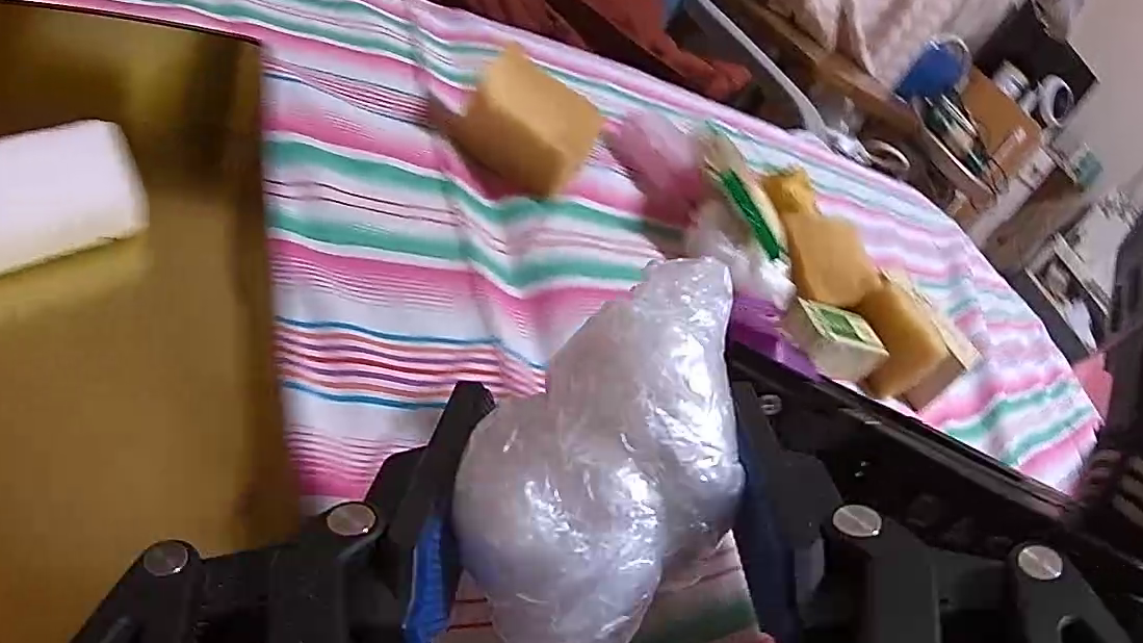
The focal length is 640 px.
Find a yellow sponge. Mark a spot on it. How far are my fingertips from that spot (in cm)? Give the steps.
Where the fingertips would meet: pixel (600, 394), depth ≈ 13.1 cm
Yellow sponge: pixel (525, 127), depth ≈ 32.4 cm
Forward = object depth − fingertip depth = 32.4 − 13.1 = 19.3 cm
Right of the fingertips ≈ -3.9 cm
Down from the fingertips ≈ -8.6 cm
Total distance = √(forward² + right² + down²) = √(19.3² + (-3.9)² + (-8.6)²) = 21.5 cm
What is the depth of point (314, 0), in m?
0.384
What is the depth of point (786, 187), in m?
0.443
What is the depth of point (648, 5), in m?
0.739
